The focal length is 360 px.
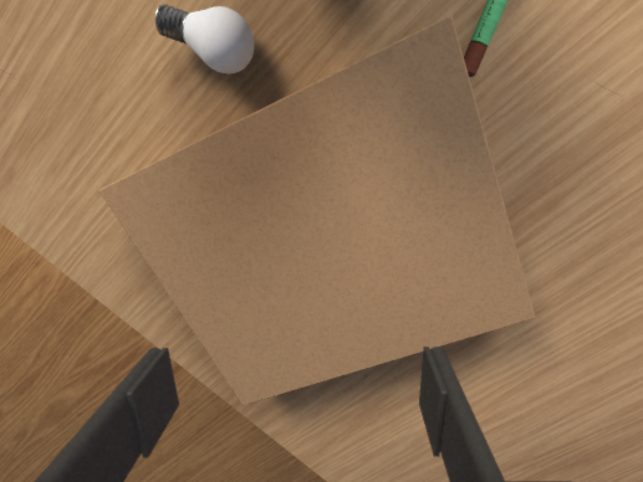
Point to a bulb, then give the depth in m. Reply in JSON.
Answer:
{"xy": [209, 35], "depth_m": 0.167}

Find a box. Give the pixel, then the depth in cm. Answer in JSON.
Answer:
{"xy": [335, 224], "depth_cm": 18.3}

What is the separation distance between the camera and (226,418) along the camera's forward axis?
4.903 feet

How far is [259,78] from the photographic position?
196 millimetres

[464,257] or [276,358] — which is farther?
[276,358]

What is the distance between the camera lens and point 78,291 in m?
1.36

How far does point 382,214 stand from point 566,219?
114 millimetres

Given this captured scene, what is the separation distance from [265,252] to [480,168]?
11.6 cm

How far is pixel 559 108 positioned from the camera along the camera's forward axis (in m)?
0.18

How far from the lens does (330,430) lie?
27.7cm

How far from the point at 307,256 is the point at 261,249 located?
0.03 meters

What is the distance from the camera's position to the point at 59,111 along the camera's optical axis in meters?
0.22

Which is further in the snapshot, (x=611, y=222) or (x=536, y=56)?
(x=611, y=222)

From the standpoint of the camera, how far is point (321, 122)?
0.17 metres

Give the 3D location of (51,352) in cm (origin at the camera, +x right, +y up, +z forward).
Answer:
(-107.7, -45.1, 147.7)

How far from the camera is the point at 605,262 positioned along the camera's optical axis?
205 millimetres

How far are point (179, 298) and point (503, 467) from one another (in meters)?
0.28

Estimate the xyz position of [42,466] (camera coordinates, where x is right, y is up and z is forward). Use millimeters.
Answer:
(-1326, -1085, 1739)

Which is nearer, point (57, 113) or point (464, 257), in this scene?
point (464, 257)
